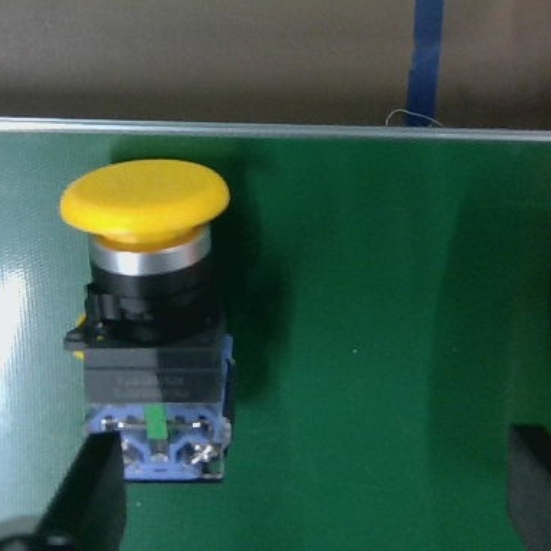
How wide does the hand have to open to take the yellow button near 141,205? Roughly 38 mm.
